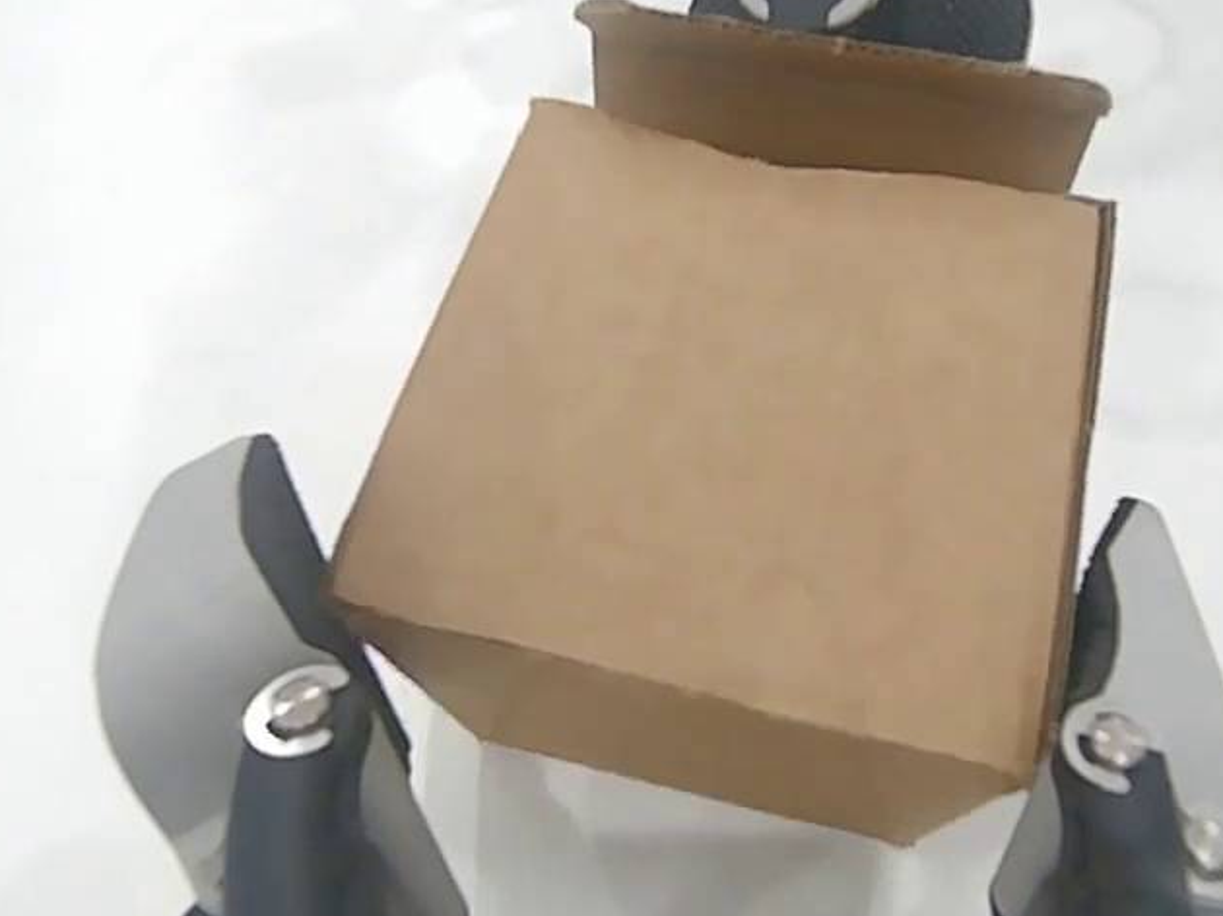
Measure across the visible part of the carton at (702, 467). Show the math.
Real span ≈ 7.8 cm
Edge pixels: (394, 410), (1075, 537)
Span in the image = sqrt((1075 - 394)^2 + (537 - 410)^2) = 693 px
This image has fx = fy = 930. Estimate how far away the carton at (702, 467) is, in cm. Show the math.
Depth = focal length * real span / span in the image = 930 * 7.8 / 693 = 10.5 cm
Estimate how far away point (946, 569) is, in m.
0.097
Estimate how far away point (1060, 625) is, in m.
0.095
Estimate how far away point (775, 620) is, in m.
0.094
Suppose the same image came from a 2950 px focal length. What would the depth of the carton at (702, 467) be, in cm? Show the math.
Depth = focal length * real span / span in the image = 2950 * 7.8 / 693 = 33.2 cm
